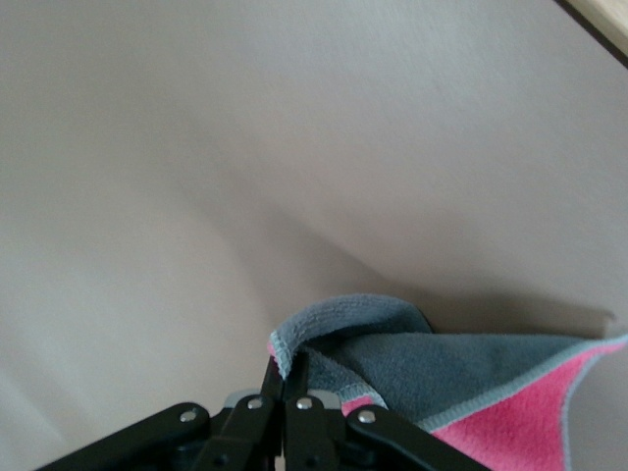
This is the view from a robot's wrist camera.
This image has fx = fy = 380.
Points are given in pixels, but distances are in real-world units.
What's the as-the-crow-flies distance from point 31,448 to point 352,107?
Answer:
46.7 cm
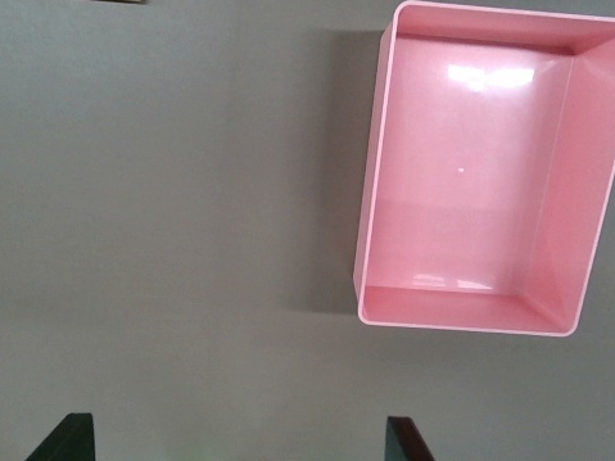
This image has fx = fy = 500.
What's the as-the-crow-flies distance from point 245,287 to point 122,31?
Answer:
32.8 cm
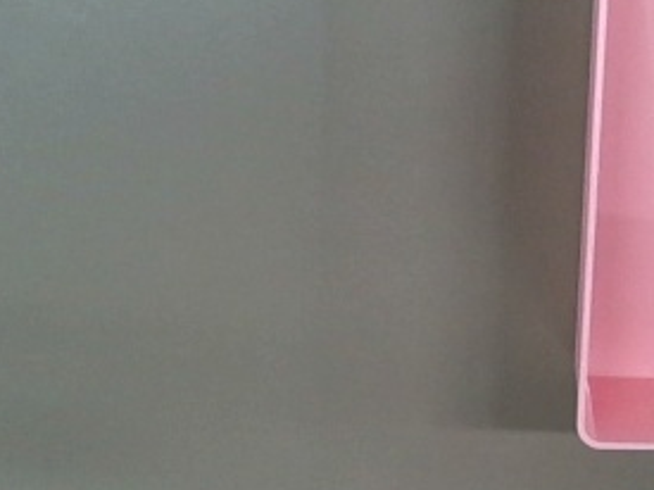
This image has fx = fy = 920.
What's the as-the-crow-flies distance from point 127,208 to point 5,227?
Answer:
8.2 cm
